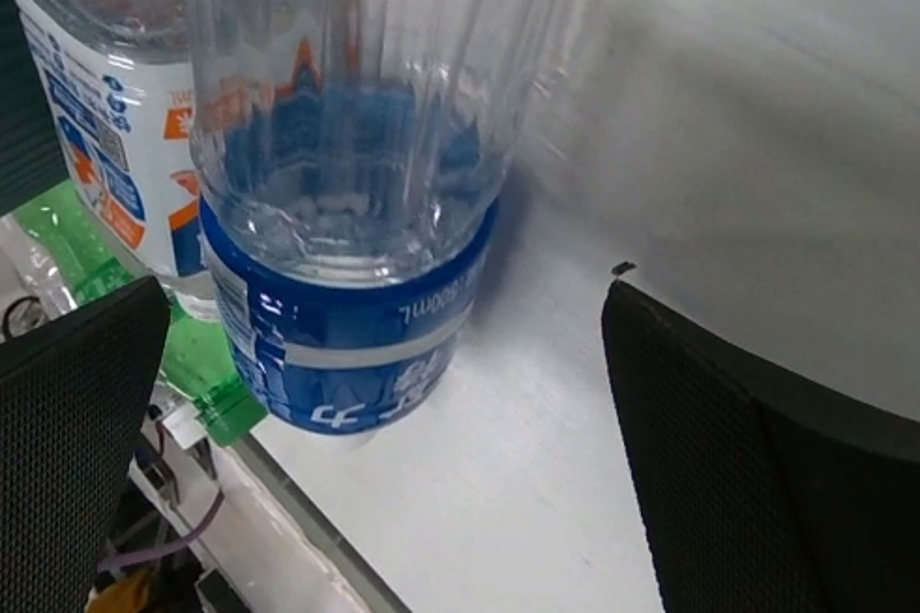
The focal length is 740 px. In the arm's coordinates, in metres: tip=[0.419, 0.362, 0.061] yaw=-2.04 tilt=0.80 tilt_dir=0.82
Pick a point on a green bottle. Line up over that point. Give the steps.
Green bottle: at (199, 370)
Where the gripper would land: (383, 285)
Error right in the image ≈ -0.134 m
Error up in the image ≈ -0.158 m
Image right, in the arm's axes = (cos(yaw), sin(yaw)) = (cos(-2.04), sin(-2.04)) = (-0.452, -0.892)
Image up, in the arm's axes = (-sin(yaw), cos(yaw)) = (0.892, -0.452)
Move = error right * image right + error up * image up = -0.134 * (-0.452, -0.892) + (-0.158) * (0.892, -0.452) = (-0.080, 0.191) m
Target = tip + move = (0.419, 0.362) + (-0.080, 0.191) = (0.339, 0.553) m
Length of the move = sqrt((-0.080)^2 + 0.191^2) = 0.207 m
Lined up to begin with (within 0.02 m)? 0.207 >= 0.02, so no
